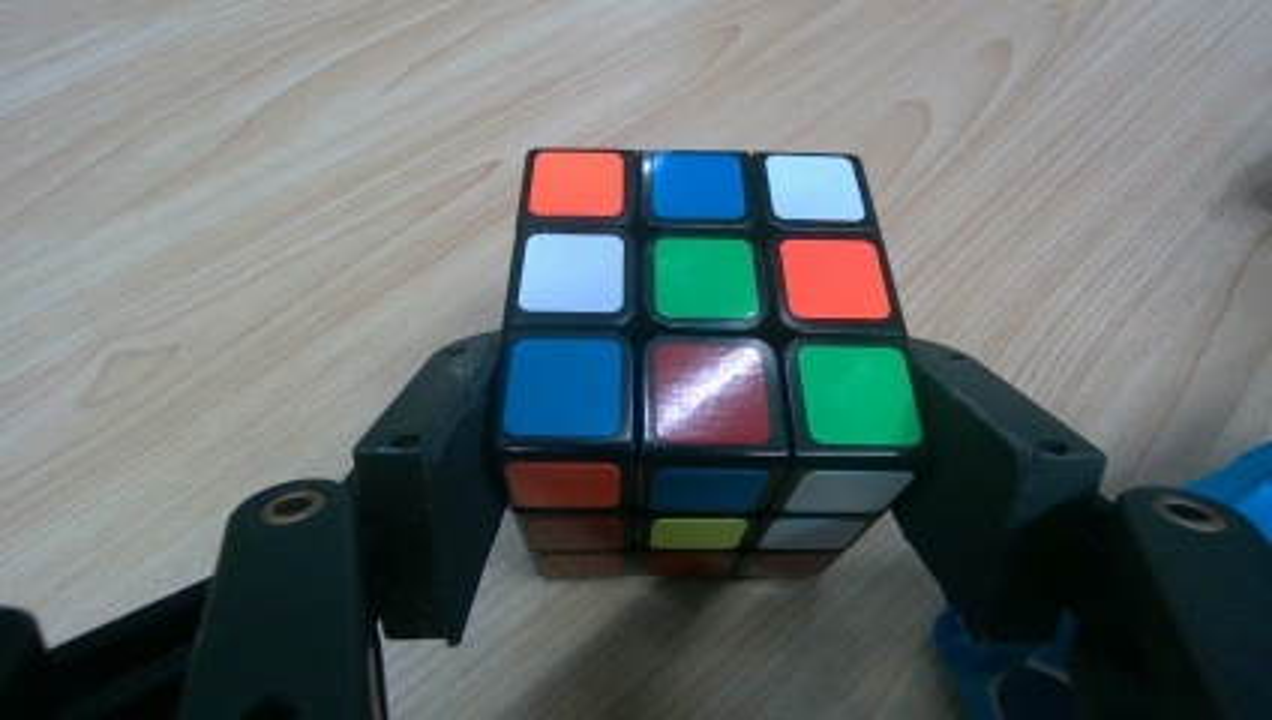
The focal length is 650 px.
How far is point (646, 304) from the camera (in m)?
0.08
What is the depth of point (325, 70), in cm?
20.1
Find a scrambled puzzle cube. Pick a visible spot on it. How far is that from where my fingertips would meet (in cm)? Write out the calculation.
Where the fingertips would meet: pixel (691, 404), depth ≈ 11.4 cm
Scrambled puzzle cube: pixel (697, 277), depth ≈ 8.7 cm
Forward = object depth − fingertip depth = 8.7 − 11.4 = -2.7 cm
Right of the fingertips ≈ -0.1 cm
Down from the fingertips ≈ -1.9 cm
Total distance = √(forward² + right² + down²) = √((-2.7)² + (-0.1)² + (-1.9)²) = 3.3 cm
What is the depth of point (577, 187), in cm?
9.5
